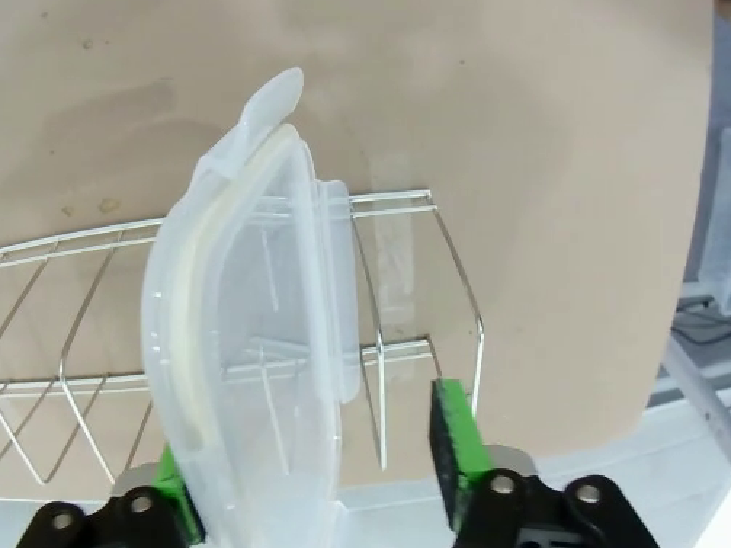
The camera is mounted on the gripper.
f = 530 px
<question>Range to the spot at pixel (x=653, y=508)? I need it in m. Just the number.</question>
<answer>1.253</answer>
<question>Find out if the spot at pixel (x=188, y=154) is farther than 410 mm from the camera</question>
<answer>No.</answer>
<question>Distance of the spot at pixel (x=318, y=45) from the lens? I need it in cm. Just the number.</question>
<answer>20.9</answer>
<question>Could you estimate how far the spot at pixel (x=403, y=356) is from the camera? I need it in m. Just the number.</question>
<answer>0.290</answer>
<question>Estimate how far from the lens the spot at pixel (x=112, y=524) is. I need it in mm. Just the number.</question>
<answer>90</answer>
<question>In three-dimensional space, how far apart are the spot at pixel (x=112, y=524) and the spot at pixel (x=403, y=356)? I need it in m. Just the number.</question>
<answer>0.213</answer>
